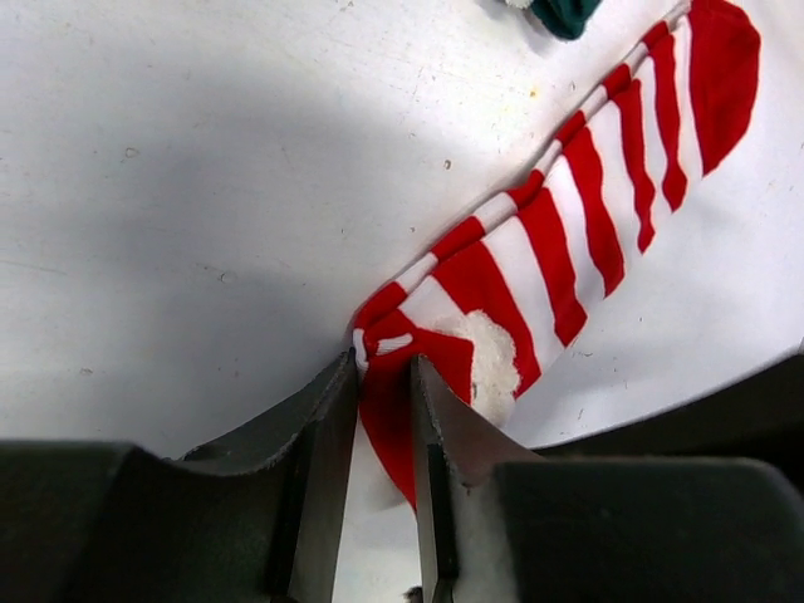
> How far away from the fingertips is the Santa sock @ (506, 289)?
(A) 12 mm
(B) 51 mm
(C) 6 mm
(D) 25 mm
B
